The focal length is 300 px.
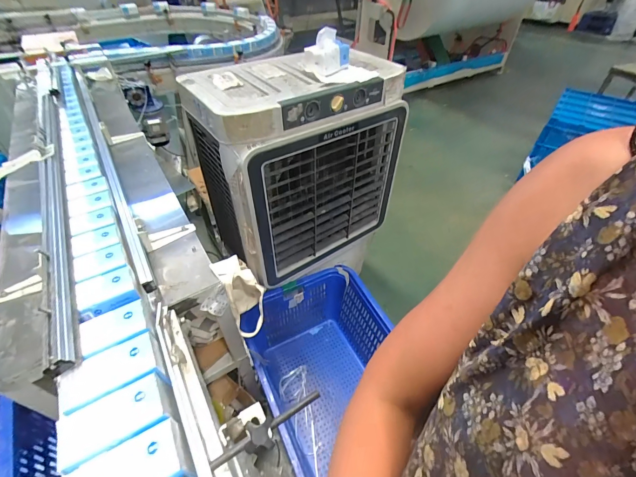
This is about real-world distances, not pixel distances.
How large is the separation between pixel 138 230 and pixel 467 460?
0.705 meters

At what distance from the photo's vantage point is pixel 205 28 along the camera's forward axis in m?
2.086

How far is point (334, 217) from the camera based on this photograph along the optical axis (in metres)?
1.211

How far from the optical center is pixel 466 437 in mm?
196

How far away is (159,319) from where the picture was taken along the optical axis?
0.539 m

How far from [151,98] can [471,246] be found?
64.69 inches

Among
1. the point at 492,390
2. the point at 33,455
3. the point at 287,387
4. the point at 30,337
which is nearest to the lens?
the point at 492,390

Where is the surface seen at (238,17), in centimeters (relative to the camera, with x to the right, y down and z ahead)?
(-53.7, -148.2, 203.6)

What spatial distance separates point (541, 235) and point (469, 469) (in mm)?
159

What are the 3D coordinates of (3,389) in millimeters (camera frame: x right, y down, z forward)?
(-530, 254, 510)

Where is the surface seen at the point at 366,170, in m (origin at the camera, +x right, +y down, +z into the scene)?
(0.190, -0.267, 1.193)

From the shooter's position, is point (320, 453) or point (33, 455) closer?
point (33, 455)

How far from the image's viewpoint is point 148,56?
1.370 metres

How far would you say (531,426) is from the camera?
168 millimetres

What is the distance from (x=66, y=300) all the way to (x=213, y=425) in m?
0.299

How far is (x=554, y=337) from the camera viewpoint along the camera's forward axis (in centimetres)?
17.9

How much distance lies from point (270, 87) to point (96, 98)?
80.9 centimetres

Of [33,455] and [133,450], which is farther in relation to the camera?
[33,455]

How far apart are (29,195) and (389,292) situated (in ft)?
5.275

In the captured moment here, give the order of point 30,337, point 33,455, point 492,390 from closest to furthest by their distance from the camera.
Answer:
point 492,390, point 30,337, point 33,455

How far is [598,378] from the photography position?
151mm

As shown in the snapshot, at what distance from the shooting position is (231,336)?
843 millimetres

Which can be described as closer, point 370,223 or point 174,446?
point 174,446
